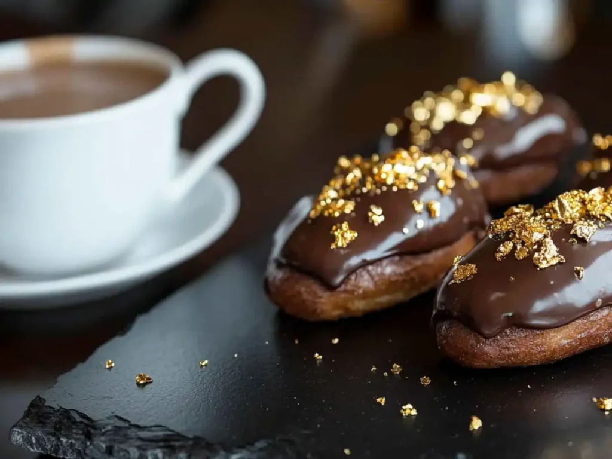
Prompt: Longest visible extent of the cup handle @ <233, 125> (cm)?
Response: roughly 6 cm

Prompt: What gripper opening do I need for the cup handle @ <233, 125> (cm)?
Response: roughly 3 cm

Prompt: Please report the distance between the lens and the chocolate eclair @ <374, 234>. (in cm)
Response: roughly 44 cm

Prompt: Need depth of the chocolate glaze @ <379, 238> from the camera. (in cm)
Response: roughly 44 cm

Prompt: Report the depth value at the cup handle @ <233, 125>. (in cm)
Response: roughly 53 cm

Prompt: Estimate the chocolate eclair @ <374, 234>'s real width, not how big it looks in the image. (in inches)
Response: roughly 2 in

